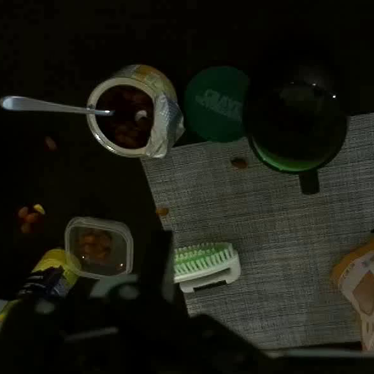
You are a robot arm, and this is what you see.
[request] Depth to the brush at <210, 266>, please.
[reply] Roughly 23.1 inches
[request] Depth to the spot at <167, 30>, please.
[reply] Roughly 19.6 inches
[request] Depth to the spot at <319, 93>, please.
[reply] Roughly 15.4 inches
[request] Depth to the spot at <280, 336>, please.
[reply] Roughly 26.0 inches
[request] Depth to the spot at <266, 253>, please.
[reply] Roughly 23.8 inches
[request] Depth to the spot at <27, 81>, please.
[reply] Roughly 21.9 inches
